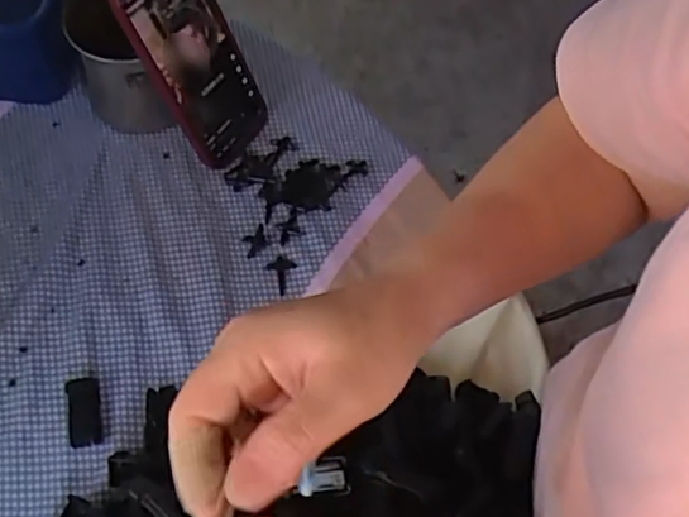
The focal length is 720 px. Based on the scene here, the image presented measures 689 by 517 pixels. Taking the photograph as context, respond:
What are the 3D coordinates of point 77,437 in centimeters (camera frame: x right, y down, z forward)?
(-17.5, 11.8, 46.9)

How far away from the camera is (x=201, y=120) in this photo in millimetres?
561

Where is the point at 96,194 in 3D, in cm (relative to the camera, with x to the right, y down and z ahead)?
(-19.7, -5.1, 56.6)

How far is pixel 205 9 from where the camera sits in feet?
1.768

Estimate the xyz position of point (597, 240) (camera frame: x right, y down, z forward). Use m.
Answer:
(0.132, -0.009, 0.386)

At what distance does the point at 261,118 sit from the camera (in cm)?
61.1

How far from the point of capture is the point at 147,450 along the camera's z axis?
461 millimetres

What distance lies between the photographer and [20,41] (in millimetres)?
533

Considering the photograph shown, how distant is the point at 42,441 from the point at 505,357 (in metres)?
0.323

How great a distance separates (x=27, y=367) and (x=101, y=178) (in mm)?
162

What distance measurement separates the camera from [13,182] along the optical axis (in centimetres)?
56.8

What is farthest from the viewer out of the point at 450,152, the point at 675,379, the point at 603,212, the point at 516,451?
the point at 450,152

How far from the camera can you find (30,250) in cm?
54.0

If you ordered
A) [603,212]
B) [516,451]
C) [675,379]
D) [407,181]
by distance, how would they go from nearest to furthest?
[675,379] → [603,212] → [516,451] → [407,181]

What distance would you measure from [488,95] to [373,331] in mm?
1570

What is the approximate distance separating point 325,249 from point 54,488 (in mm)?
251

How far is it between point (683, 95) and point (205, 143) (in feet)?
1.267

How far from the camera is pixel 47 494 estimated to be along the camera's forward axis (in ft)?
1.505

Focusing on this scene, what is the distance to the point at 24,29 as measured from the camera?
1.710 feet

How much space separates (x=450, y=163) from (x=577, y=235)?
4.173ft

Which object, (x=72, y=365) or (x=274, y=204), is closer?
(x=72, y=365)

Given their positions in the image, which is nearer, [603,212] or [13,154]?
[603,212]
